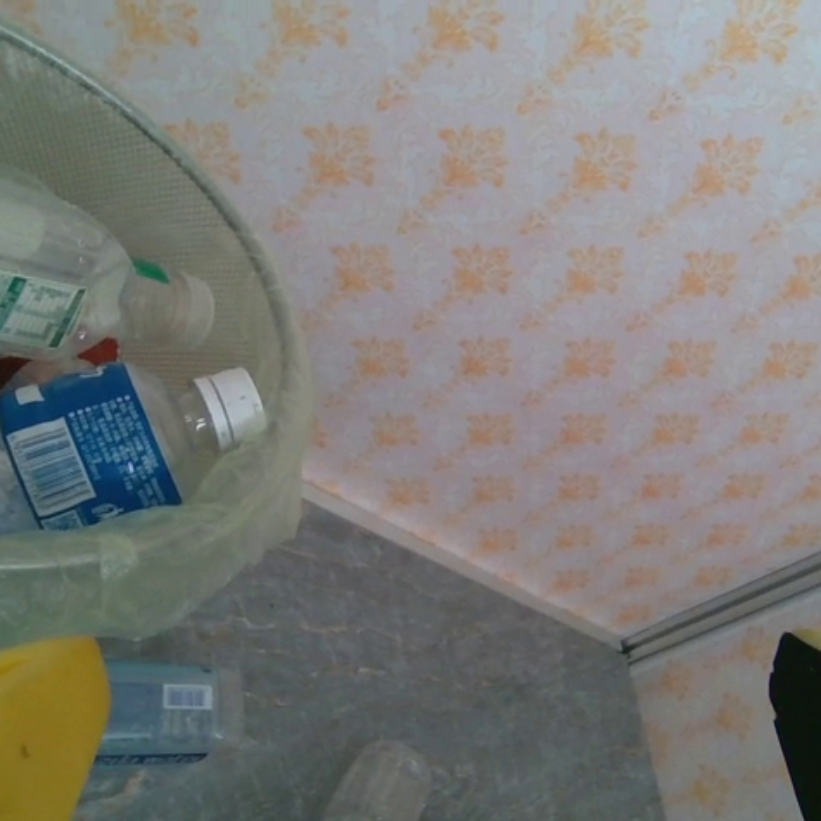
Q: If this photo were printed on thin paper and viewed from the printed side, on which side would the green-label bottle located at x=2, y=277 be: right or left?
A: left
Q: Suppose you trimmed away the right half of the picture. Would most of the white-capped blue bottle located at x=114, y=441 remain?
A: yes
